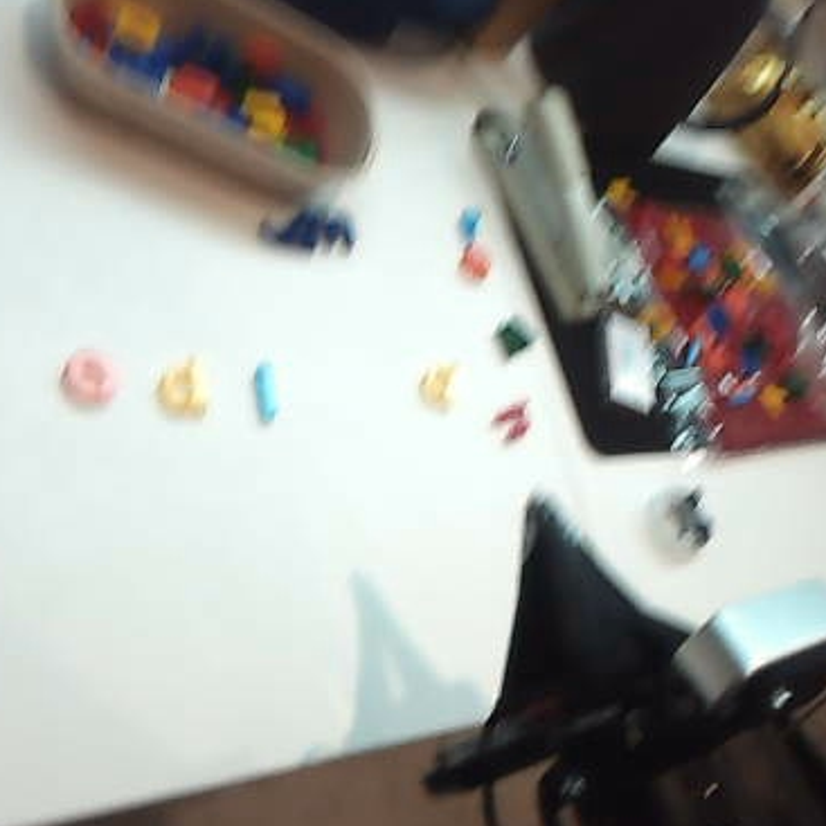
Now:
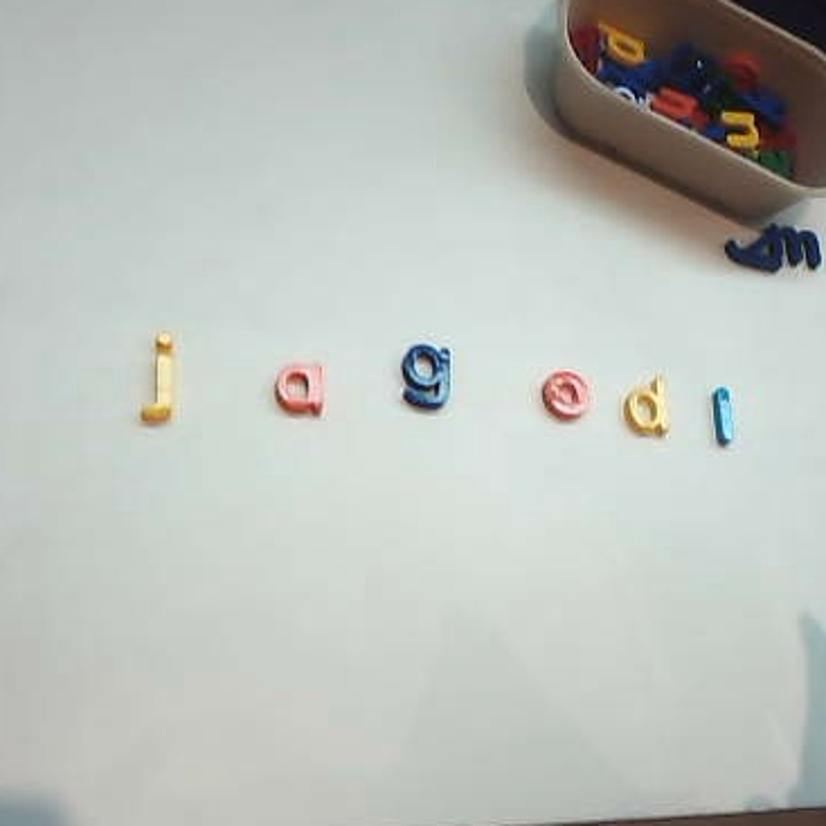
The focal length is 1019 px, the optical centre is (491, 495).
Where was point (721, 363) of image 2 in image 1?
[259, 342]
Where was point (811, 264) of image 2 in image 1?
[346, 245]
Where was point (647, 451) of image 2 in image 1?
[184, 430]
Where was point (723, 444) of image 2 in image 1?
[266, 419]
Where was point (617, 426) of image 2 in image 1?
[151, 407]
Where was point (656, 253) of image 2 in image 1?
[186, 233]
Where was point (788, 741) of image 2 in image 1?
[340, 694]
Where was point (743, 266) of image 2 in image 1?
[278, 247]
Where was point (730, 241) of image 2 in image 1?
[263, 222]
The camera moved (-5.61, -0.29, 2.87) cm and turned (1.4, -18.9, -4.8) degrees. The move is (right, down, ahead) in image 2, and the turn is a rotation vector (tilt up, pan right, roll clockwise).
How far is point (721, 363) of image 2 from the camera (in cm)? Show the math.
In image 1: (259, 342)
Lens distortion: small
With the camera's turn undone = (259, 342) rotated by (-1.4, 18.9, 4.8) degrees = (612, 366)
Shift in x = 612 - 721 = -109 px
Pixels from centre = 612 - 491 = 121 px
Depth = (focal length × move right - pixels from centre × move ahead) / shift = (1019 × (-5.61) - 121 × 2.87) / (-109) = (-5716.59 - 347.27) / (-109) = -6063.86 / (-109) = 55.6 cm
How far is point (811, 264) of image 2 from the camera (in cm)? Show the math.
In image 1: (346, 245)
Lens distortion: small
With the camera's turn undone = (346, 245) rotated by (-1.4, 18.9, 4.8) degrees = (706, 272)
Shift in x = 706 - 811 = -105 px
Pixels from centre = 706 - 491 = 215 px
Depth = (focal length × move right - pixels from centre × move ahead) / shift = (1019 × (-5.61) - 215 × 2.87) / (-105) = (-5716.59 - 617.05) / (-105) = -6333.64 / (-105) = 60.3 cm
